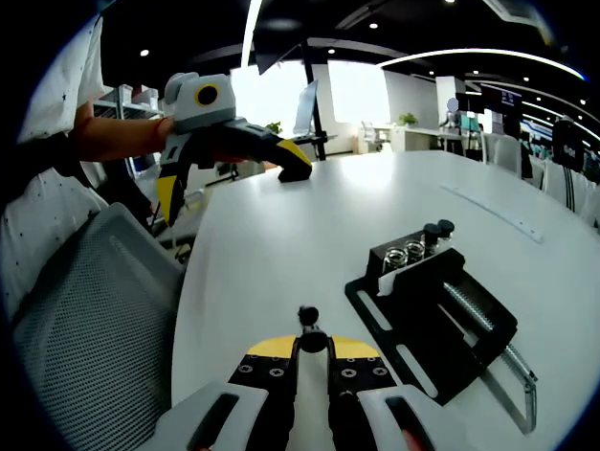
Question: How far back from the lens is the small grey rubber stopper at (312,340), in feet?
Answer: 0.4 feet

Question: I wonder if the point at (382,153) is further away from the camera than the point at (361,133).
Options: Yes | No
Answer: No

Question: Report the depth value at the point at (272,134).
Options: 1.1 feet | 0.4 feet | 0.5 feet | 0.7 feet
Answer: 0.7 feet

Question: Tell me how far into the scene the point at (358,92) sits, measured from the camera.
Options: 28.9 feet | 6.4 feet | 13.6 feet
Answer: 13.6 feet

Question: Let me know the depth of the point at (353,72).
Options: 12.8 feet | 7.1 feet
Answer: 12.8 feet

